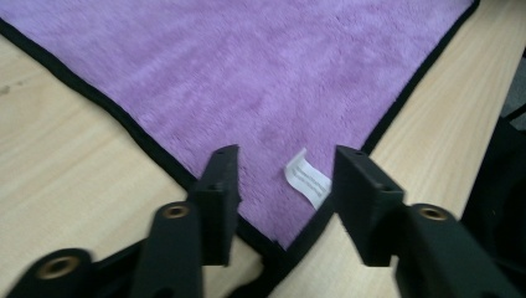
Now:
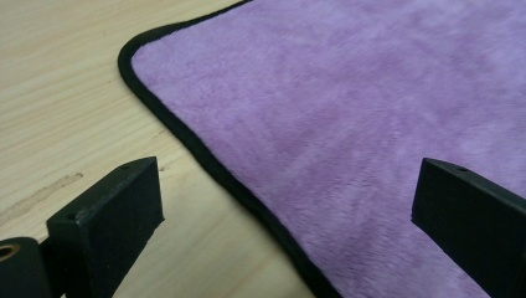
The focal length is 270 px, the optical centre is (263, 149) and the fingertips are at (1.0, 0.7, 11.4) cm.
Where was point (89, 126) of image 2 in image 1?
out of view
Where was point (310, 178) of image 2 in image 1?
[153, 79]
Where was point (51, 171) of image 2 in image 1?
out of view
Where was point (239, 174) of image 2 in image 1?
[90, 79]
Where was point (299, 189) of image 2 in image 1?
[142, 87]
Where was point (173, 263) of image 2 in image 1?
[27, 148]
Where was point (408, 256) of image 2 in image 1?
[223, 123]
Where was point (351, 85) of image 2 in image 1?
[199, 14]
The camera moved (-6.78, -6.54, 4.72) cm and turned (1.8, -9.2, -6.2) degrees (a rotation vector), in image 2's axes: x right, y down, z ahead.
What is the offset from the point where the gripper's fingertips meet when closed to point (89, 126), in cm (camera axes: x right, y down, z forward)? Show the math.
Same point in image 1: out of view, so can't triangulate
Estimated depth ≈ 16.3 cm
Right of the camera = (x − centre x) × depth ÷ focal length = (89 − 263) × 16.3 ÷ 270 = -10.5 cm
Down from the camera = (y − centre y) × depth ÷ focal length = (126 − 149) × 16.3 ÷ 270 = -1.4 cm
Offset = (right, down, depth) − fingertips = (-10.5, -1.4, 16.3) − (1.0, 0.7, 11.4) = (-11.5, -2.1, 4.9) cm
Between the fingers? no
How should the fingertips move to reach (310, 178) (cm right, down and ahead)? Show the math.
Same point in image 1: (153, 79)
Lens distortion: small
Without the rotation = (153, 79) rotated by (-1.8, 9.2, 6.2) degrees = (209, 83)
Shift in x = 209 − 310 = -101 px
Pixels from centre = 209 − 263 = -54 px
Depth = (focal length × move right − pixels from centre × move ahead) ÷ shift = (270 × (-6.78) − (-54) × 4.72) ÷ (-101) = (-1830.6 − (-254.88)) ÷ (-101) = -1575.72 ÷ (-101) = 15.6 cm
Right of the camera = (x − centre x) × depth ÷ focal length = (310 − 263) × 15.6 ÷ 270 = 2.7 cm
Down from the camera = (y − centre y) × depth ÷ focal length = (178 − 149) × 15.6 ÷ 270 = 1.7 cm
Offset = (right, down, depth) − fingertips = (2.7, 1.7, 15.6) − (1.0, 0.7, 11.4) = (1.7, 1.0, 4.2) cm
Between the fingers? no
